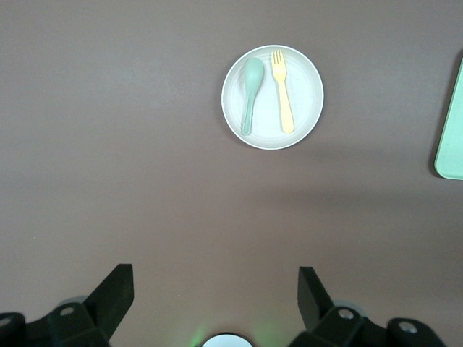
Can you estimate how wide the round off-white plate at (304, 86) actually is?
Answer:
~0.203 metres
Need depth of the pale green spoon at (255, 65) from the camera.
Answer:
~0.539 metres
